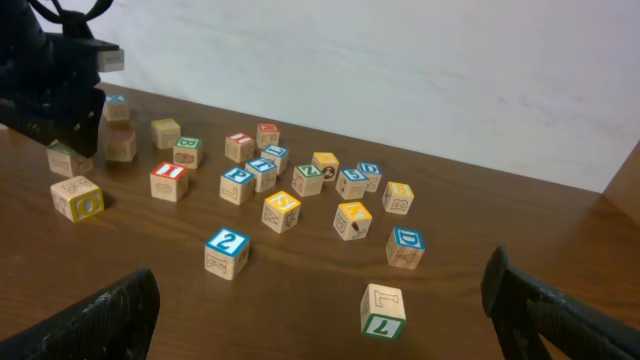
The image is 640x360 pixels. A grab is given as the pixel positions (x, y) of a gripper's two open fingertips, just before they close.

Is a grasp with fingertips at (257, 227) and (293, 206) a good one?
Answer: Yes

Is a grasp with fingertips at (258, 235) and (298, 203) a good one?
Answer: Yes

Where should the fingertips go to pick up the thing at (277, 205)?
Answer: [[261, 234], [310, 216]]

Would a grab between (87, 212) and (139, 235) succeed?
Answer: No

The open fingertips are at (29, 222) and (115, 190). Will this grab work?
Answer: Yes

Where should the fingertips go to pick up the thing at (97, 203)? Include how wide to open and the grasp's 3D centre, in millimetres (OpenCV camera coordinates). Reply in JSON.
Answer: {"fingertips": [[37, 229], [112, 188]], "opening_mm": 78, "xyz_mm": [-236, 28, 319]}

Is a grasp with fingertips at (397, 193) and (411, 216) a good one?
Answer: Yes

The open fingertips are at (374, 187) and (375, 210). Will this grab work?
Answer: No

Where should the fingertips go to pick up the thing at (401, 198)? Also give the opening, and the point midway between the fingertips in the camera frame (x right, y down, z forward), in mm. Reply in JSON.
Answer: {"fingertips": [[371, 205], [416, 202]], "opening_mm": 73, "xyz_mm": [105, 34, 440]}

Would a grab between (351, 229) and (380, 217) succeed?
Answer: No

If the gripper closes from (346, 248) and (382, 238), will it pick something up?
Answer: No

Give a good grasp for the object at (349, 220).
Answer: [[319, 228], [379, 225]]

